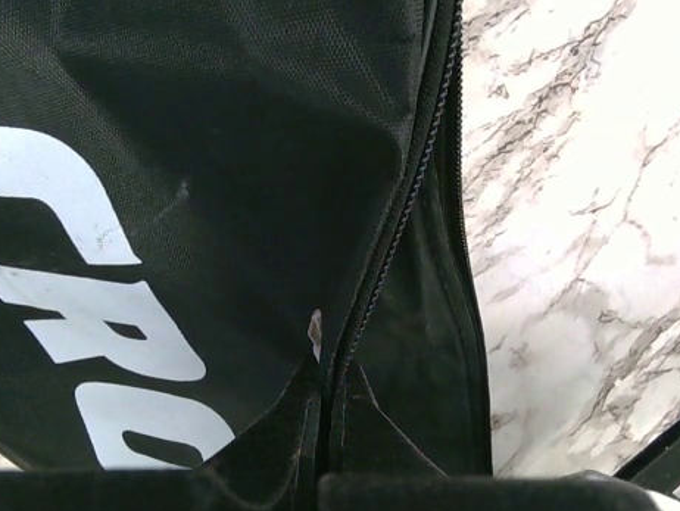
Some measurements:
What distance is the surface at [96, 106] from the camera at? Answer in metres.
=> roughly 0.193 meters
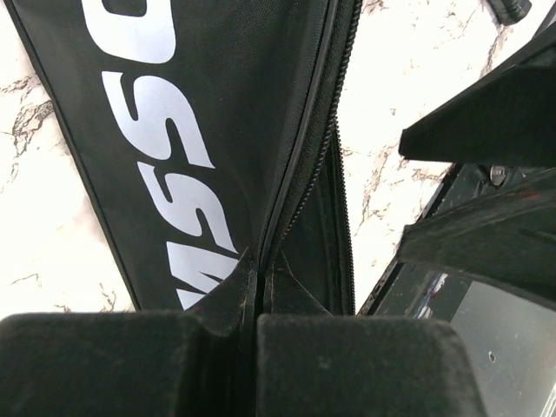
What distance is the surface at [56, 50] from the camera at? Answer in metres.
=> roughly 0.181 meters
